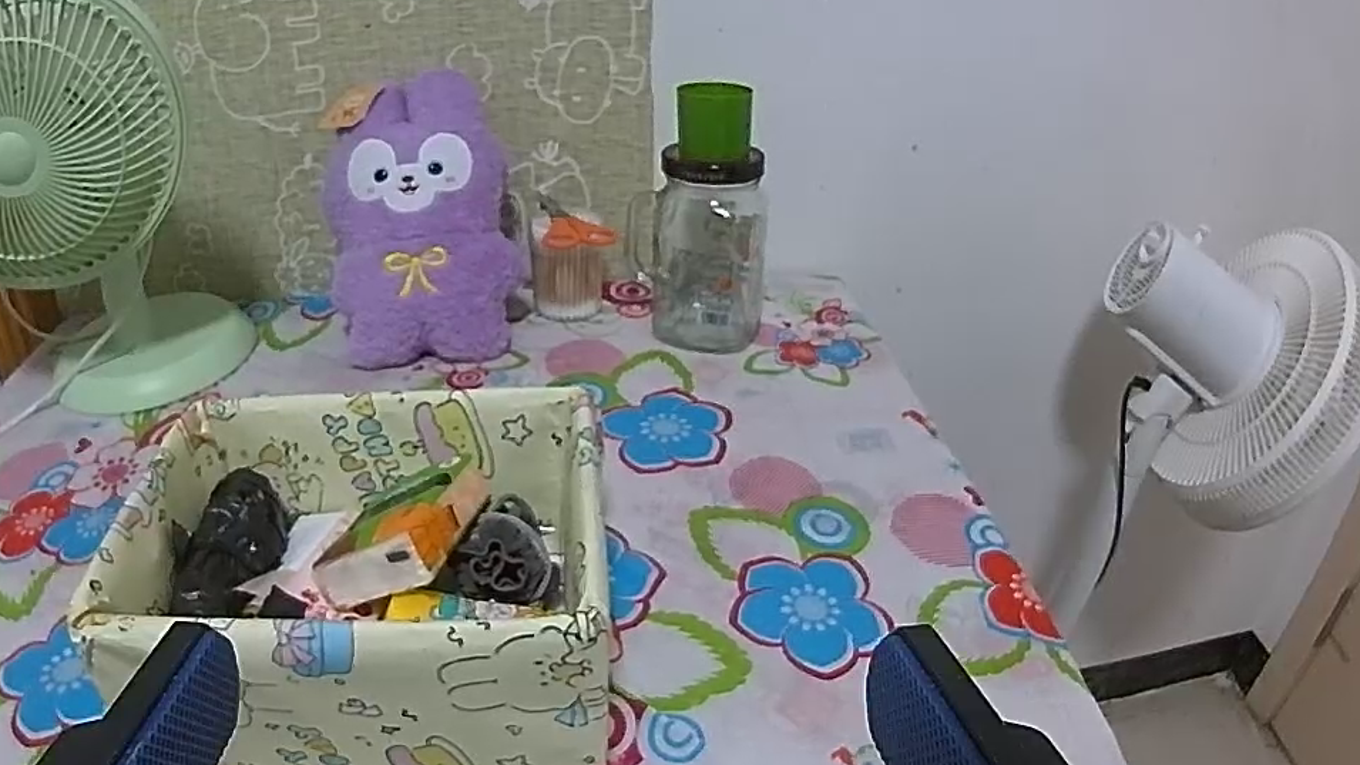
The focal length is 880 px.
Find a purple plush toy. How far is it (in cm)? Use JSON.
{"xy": [426, 265], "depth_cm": 60.3}
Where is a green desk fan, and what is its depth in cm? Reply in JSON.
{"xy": [30, 104], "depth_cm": 43.9}
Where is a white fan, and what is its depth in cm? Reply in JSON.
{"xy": [1265, 393], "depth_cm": 55.5}
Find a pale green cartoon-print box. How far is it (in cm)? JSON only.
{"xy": [339, 703], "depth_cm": 28.8}
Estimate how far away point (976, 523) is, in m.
0.45
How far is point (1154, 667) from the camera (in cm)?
109.6
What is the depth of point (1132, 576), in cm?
99.1
